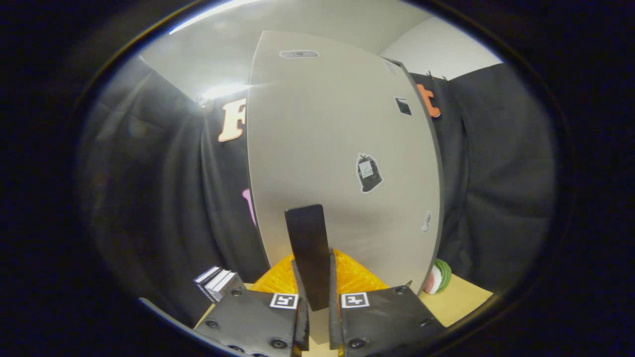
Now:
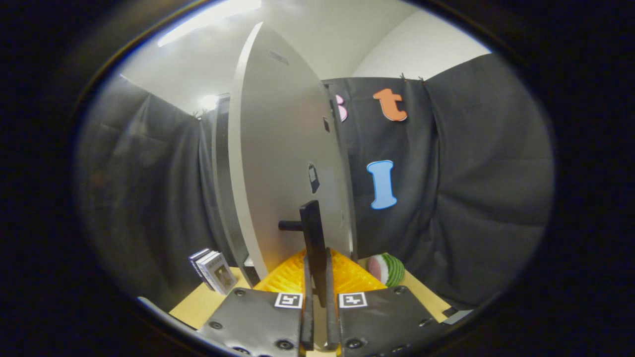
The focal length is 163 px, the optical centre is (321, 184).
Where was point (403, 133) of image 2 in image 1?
[437, 130]
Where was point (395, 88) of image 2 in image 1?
[425, 84]
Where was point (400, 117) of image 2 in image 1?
[434, 113]
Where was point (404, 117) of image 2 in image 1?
[438, 114]
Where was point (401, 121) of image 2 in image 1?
[436, 118]
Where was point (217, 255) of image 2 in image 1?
[231, 276]
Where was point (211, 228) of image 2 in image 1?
[215, 237]
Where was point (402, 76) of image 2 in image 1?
[428, 74]
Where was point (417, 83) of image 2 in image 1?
[443, 81]
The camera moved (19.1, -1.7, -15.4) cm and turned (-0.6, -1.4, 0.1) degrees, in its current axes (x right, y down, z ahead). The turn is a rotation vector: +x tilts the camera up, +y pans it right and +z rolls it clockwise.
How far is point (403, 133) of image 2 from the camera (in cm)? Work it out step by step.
In image 1: (437, 130)
Lens distortion: too large to triangulate
Estimated depth: about 83.0 cm
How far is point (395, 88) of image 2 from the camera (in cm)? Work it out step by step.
In image 1: (425, 84)
Lens distortion: too large to triangulate
Estimated depth: about 80.0 cm
